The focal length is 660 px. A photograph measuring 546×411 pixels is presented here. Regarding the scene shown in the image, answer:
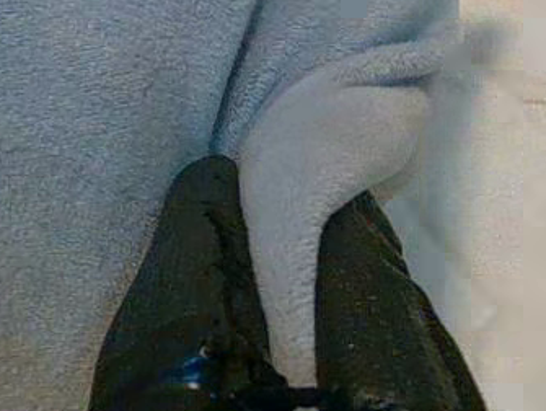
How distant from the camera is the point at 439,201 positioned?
32.0 centimetres

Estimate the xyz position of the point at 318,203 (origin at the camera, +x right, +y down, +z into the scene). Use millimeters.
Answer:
(5, 0, 75)

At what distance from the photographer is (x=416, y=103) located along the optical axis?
0.350ft

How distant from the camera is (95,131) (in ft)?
0.288

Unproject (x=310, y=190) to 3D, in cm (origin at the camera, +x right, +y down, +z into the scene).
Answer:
(0.4, -0.2, 7.7)

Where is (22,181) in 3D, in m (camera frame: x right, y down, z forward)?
(-0.032, -0.003, 0.083)

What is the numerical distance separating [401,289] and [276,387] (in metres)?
0.016

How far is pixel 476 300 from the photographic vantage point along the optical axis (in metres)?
0.284

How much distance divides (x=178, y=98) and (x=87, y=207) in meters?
0.021

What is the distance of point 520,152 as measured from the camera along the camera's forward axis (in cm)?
33.1

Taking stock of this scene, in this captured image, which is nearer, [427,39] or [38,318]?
[38,318]

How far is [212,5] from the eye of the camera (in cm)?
9.7

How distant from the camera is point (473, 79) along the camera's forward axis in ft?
1.223

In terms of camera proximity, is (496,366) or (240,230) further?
(496,366)

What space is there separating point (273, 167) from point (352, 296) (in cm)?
2.4

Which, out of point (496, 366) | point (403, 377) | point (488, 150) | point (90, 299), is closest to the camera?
point (403, 377)

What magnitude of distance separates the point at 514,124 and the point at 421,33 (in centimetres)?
25.3

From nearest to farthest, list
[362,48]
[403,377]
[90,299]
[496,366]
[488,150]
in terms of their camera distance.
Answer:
[403,377]
[90,299]
[362,48]
[496,366]
[488,150]

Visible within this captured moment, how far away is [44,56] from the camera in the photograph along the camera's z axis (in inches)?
3.44

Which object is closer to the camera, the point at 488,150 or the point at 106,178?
the point at 106,178

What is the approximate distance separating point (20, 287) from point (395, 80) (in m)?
0.063

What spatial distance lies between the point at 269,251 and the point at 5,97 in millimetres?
42

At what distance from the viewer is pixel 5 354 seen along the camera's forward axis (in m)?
0.076
